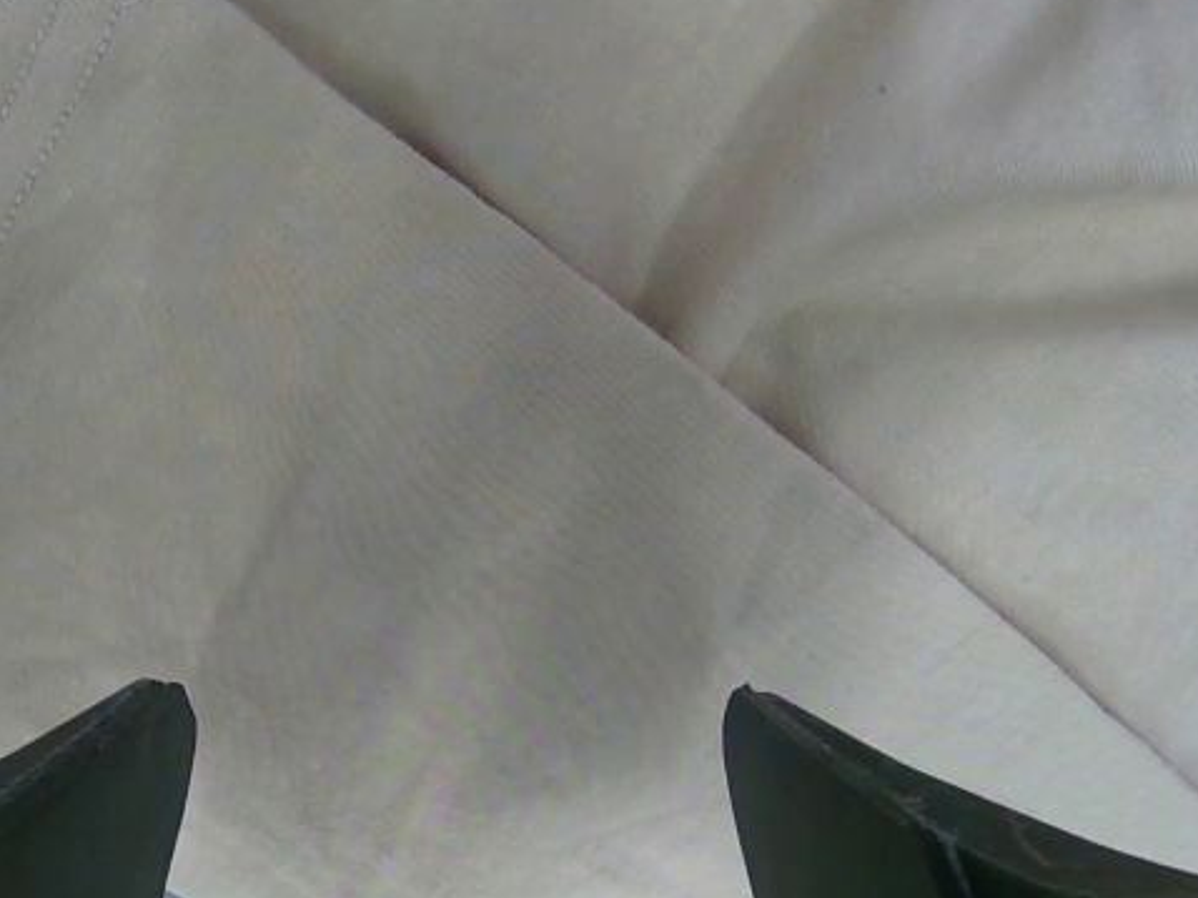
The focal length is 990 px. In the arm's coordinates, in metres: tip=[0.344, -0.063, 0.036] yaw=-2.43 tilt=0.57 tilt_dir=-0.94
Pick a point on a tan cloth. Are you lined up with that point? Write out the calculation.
Tan cloth: pixel (823, 364)
Going straight down, the gripper lands at: (450, 654)
Gap right in the picture ~ 0.060 m
Gap up in the picture ~ 0.050 m
Picture right, in the arm's axes = (cos(yaw), sin(yaw)) = (cos(-2.43), sin(-2.43)) = (-0.757, -0.653)
Picture up, in the arm's axes = (-sin(yaw), cos(yaw)) = (0.653, -0.757)
Move = gap right * picture right + gap up * picture up = 0.060 * (-0.757, -0.653) + 0.050 * (0.653, -0.757) = (-0.013, -0.077) m
Goal = tip + move = (0.344, -0.063) + (-0.013, -0.077) = (0.331, -0.140) m
Distance to move = sqrt((-0.013)**2 + (-0.077)**2) = 0.078 m
Lined up (within 0.02 m)? 0.078 >= 0.02, so no
